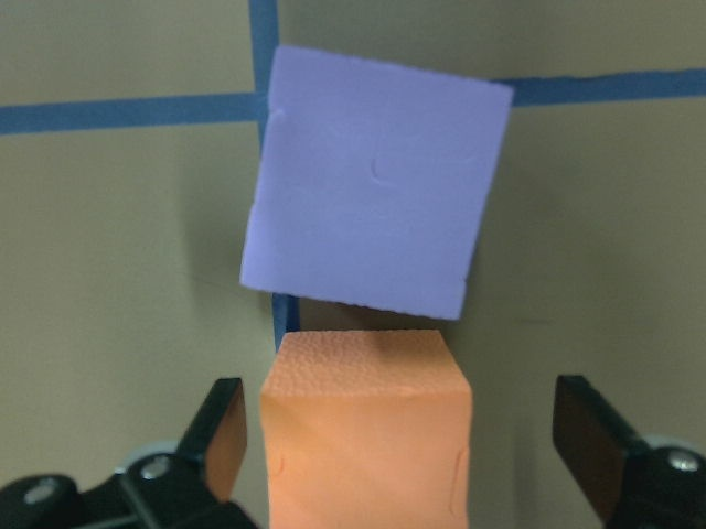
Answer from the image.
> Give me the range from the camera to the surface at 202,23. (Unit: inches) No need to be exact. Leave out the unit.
7
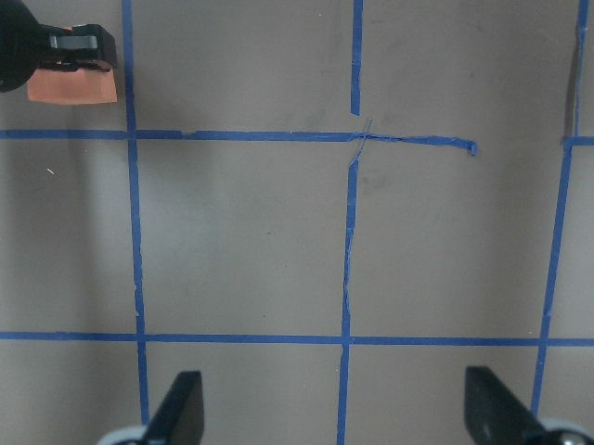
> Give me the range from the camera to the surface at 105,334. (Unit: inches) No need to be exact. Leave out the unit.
20
